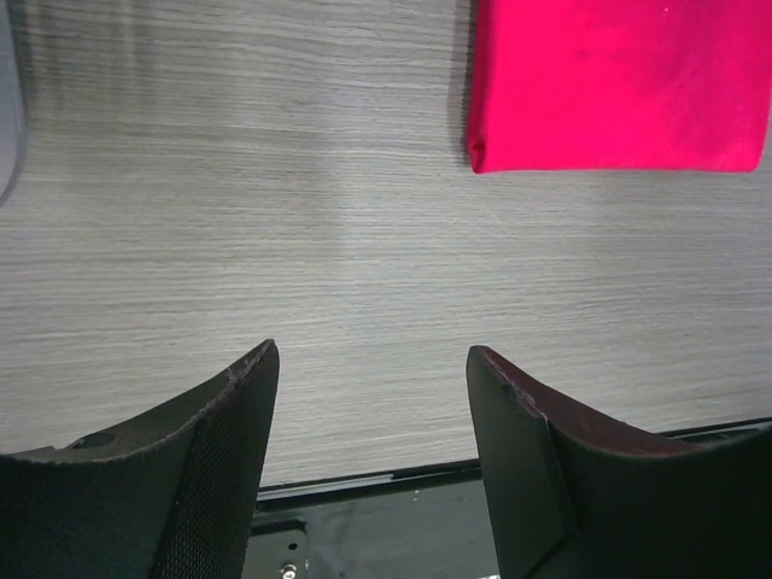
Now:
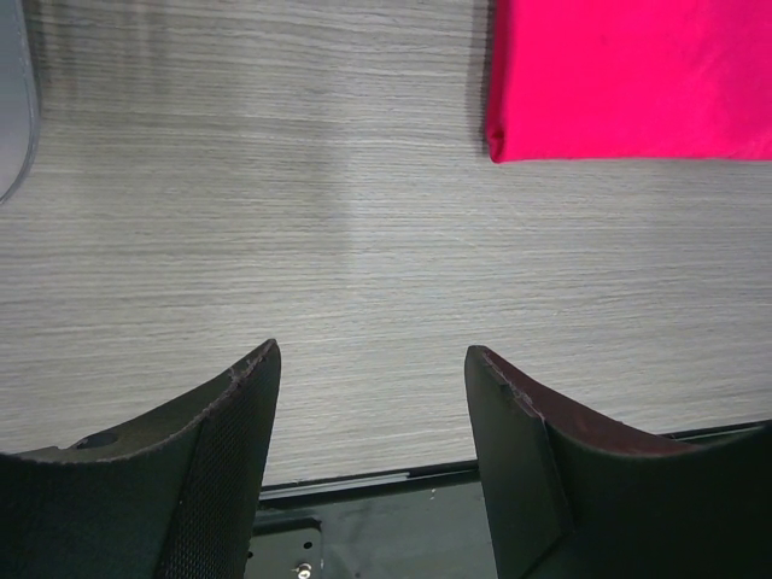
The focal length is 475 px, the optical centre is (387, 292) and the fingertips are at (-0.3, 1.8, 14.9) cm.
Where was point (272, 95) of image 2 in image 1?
[257, 106]
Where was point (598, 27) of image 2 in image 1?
[576, 43]
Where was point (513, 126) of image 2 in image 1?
[494, 138]
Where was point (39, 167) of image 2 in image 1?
[24, 175]
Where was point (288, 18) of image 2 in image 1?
[274, 31]
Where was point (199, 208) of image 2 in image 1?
[185, 216]
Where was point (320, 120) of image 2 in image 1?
[305, 130]
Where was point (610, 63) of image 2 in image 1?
[588, 78]
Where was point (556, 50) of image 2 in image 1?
[535, 64]
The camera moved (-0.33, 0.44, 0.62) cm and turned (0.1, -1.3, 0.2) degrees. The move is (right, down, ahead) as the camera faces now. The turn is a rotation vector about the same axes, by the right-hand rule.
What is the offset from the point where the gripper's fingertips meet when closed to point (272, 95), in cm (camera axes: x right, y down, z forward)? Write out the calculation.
Match in image 1: (257, 106)
Lens distortion: small
Without the rotation = (257, 106) rotated by (-0.1, 1.3, -0.2) degrees = (268, 108)
Disparity in y = 108 - 95 = 13 px
Pixels from centre = 108 - 292 = -184 px
Depth = (focal length * move down - pixels from centre * move ahead) / disparity = (475 * 0.44 - (-184) * 0.62) / 13 = (209 - (-114.08)) / 13 = 323.08 / 13 = 24.9 cm
Right of the camera = (x - centre x) * depth / focal length = (272 - 387) * 24.9 / 475 = -6.0 cm
Down from the camera = (y - centre y) * depth / focal length = (95 - 292) * 24.9 / 475 = -10.3 cm
Offset = (right, down, depth) - fingertips = (-6.0, -10.3, 24.9) - (-0.3, 1.8, 14.9) = (-5.7, -12.1, 10.0) cm
Between the fingers? no
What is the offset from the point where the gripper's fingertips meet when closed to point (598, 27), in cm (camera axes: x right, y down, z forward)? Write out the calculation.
Match in image 1: (576, 43)
Lens distortion: small
Without the rotation = (576, 43) rotated by (-0.1, 1.3, -0.2) degrees = (588, 41)
Disparity in y = 41 - 27 = 14 px
Pixels from centre = 41 - 292 = -251 px
Depth = (focal length * move down - pixels from centre * move ahead) / disparity = (475 * 0.44 - (-251) * 0.62) / 14 = (209 - (-155.62)) / 14 = 364.62 / 14 = 26.0 cm
Right of the camera ≈ 11.8 cm
Down from the camera ≈ -14.7 cm
Offset = (right, down, depth) - fingertips = (11.8, -14.7, 26.0) - (-0.3, 1.8, 14.9) = (12.1, -16.5, 11.1) cm
Between the fingers? no
